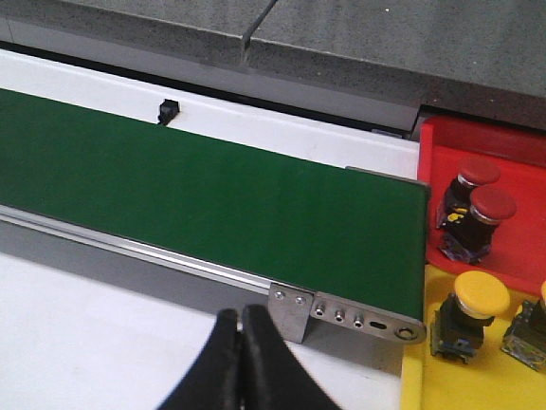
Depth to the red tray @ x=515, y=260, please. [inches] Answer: 17.9 inches
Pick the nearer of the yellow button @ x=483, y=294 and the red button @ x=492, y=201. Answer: the yellow button
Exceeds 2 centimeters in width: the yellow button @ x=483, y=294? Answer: yes
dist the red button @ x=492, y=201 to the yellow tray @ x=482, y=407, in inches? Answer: 6.6 inches
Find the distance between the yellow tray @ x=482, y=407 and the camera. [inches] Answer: 13.9 inches
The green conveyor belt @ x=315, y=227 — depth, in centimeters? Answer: 38.5 centimeters
